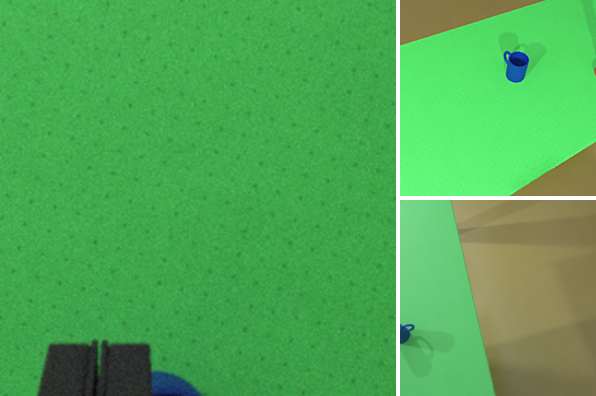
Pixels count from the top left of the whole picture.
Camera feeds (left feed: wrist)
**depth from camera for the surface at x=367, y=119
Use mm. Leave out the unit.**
538

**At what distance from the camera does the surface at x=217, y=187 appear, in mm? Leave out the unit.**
521

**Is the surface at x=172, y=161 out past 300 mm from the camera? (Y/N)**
Y

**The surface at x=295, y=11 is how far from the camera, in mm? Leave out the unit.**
539

